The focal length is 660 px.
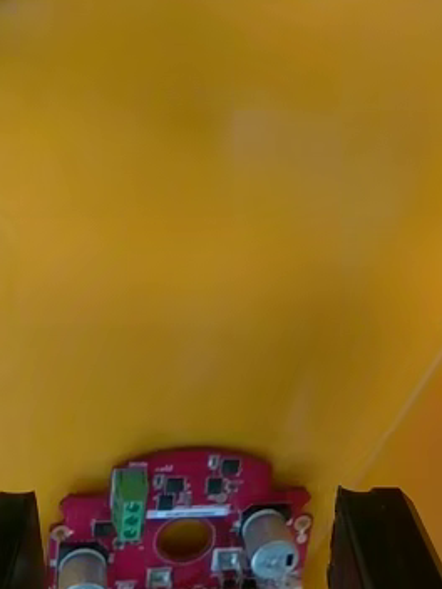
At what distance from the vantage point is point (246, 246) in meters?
0.183

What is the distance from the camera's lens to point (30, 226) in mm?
167

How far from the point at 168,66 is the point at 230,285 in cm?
6.6

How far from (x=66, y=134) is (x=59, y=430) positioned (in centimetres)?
9.7

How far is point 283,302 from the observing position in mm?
197

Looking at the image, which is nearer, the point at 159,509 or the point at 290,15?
the point at 290,15

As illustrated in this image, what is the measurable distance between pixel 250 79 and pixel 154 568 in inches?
6.65

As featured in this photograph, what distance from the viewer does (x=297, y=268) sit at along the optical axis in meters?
0.191

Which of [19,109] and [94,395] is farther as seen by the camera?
[94,395]

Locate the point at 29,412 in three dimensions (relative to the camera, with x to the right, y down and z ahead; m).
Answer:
(-0.058, 0.035, 0.202)

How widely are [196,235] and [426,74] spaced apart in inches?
2.87

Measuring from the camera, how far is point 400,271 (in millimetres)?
198

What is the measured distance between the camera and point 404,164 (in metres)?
0.178

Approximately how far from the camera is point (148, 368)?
0.660 ft

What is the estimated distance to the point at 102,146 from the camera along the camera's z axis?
0.522 ft

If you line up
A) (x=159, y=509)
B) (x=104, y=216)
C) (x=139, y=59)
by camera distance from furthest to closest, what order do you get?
(x=159, y=509) > (x=104, y=216) > (x=139, y=59)

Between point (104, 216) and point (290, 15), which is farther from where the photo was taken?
point (104, 216)

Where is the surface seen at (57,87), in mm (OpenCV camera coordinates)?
(-38, -49, 149)

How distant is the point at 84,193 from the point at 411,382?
4.95 inches

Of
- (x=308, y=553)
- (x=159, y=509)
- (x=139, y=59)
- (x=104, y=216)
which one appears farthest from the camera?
(x=308, y=553)

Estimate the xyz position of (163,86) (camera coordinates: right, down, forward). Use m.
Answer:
(-0.014, -0.050, 0.153)

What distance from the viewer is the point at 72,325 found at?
187mm

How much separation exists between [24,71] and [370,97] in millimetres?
86
